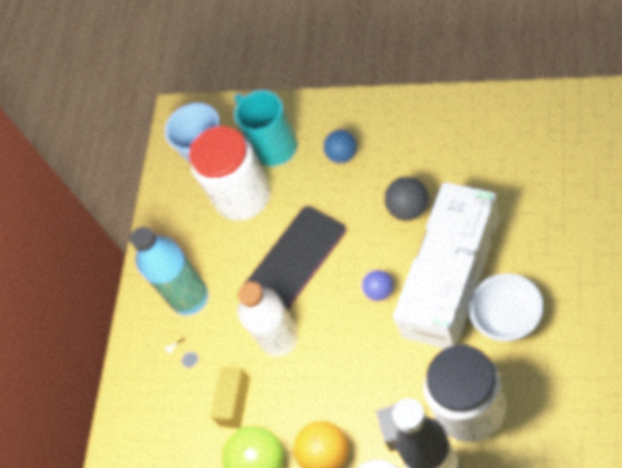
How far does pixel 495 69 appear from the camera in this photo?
2.538 m

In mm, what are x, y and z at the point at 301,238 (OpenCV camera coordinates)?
(-12, 6, 1516)

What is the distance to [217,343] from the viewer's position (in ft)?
4.851

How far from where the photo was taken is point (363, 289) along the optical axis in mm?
1430

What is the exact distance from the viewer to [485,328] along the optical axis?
4.521 feet

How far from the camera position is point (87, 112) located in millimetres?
2758

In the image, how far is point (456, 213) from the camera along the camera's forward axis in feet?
4.622

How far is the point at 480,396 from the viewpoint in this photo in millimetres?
1229

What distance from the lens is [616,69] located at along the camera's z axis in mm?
2459

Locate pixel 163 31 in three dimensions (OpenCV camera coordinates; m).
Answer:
(-0.366, -0.507, 2.828)

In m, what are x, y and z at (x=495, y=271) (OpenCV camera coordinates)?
(0.245, 0.049, 1.430)

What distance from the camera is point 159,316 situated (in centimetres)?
152.0
